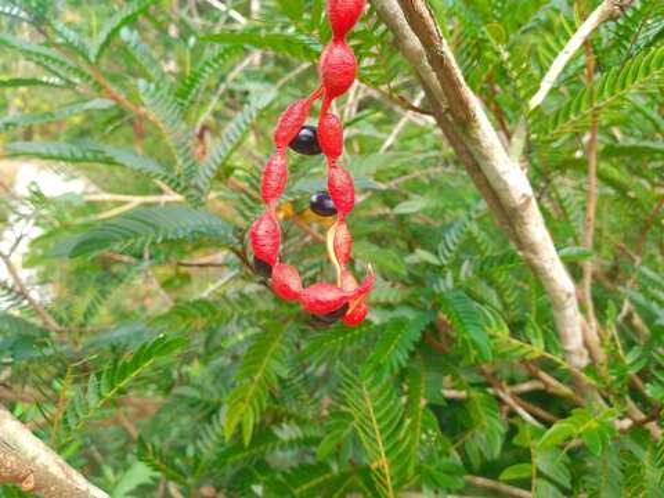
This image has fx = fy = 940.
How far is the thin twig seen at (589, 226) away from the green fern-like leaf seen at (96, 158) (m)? 0.204 meters
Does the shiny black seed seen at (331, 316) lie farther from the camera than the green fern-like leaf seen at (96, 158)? nope
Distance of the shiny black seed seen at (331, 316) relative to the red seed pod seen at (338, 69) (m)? 0.069 meters
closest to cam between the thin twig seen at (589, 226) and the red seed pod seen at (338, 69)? the red seed pod
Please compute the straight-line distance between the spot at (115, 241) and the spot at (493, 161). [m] 0.135 meters
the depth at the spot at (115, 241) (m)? 0.333 meters
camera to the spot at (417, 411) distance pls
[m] 0.366 meters
